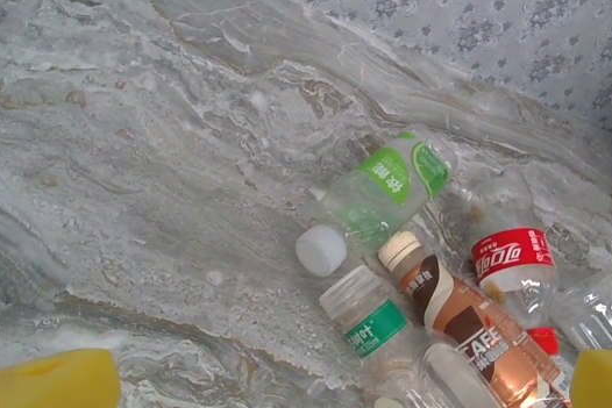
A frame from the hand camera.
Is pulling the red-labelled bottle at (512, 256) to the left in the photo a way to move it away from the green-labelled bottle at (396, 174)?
No.
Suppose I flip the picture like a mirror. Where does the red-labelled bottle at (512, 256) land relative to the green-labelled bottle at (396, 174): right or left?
Left.
